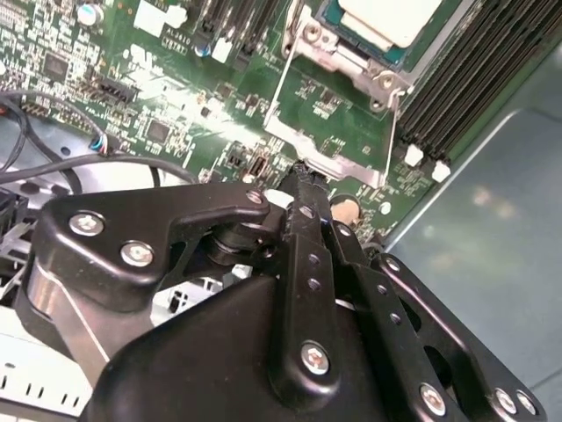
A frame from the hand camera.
Could you work out the distance between the surface at 468,398 and the surface at 33,309 in millimetres? A rough figure will do. Digits only. 101
The surface at 529,134 and the surface at 33,309: which is further from the camera? surface at 529,134
Depth to the surface at 219,316, please. (in millimetres) A rough figure will do. Digits only. 68
Between the surface at 202,351 and the surface at 468,398, how much farther out is the latter in millimetres? A rough figure will do. Digits only. 23
Find the distance between the surface at 73,350 and the surface at 539,23. (in millimetres) A rough figure will do. Digits only. 231
The surface at 539,23 farther than the surface at 73,350 by in millimetres? A rough figure will do. Digits only. 104
The surface at 529,134 is how far from the surface at 219,316 in millimetres? A rough figure will do. Digits only. 182
